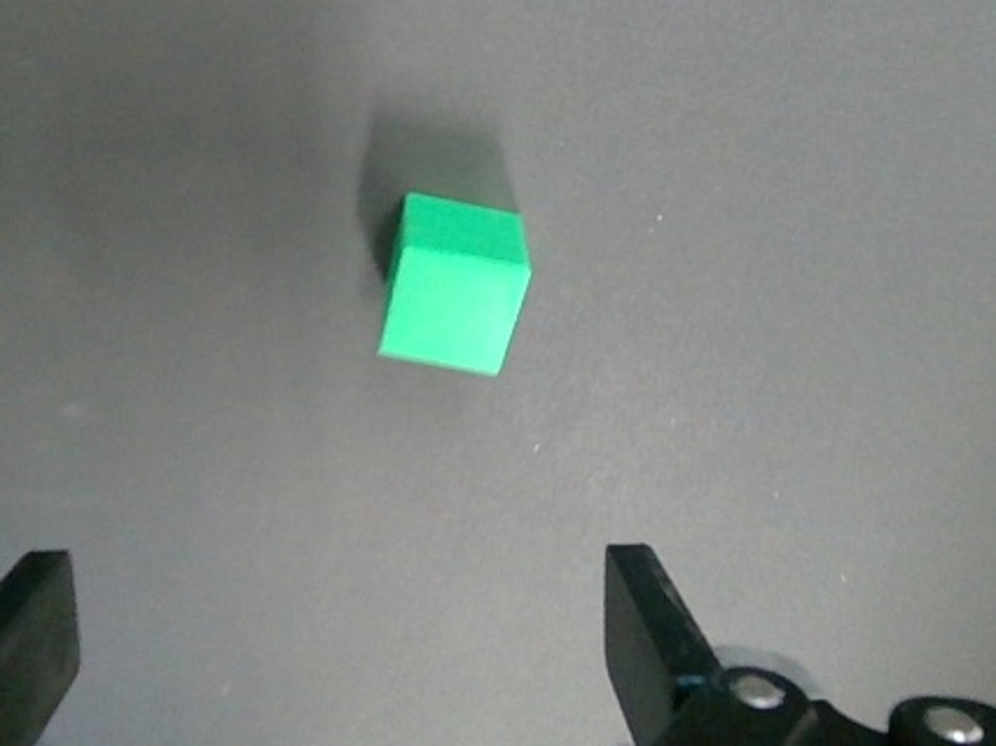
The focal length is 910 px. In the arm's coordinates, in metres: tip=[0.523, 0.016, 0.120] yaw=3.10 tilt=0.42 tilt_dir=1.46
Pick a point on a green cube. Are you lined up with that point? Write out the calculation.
Green cube: pixel (457, 284)
Going straight down, the gripper lands at: (376, 256)
Error right in the image ≈ 0.024 m
Error up in the image ≈ 0.010 m, after correcting for the viewing angle (in raw pixels, the point is below the landing spot)
Image right, in the arm's axes = (cos(yaw), sin(yaw)) = (cos(3.10), sin(3.10)) = (-0.999, 0.042)
Image up, in the arm's axes = (-sin(yaw), cos(yaw)) = (-0.042, -0.999)
Move = error right · image right + error up · image up = 0.024 · (-0.999, 0.042) + 0.010 · (-0.042, -0.999) = (-0.024, -0.009) m
Target = tip + move = (0.523, 0.016) + (-0.024, -0.009) = (0.499, 0.007) m
Distance to move = √((-0.024)² + (-0.009)²) = 0.026 m
Lined up (within 0.02 m)? 0.026 ≥ 0.02, so no
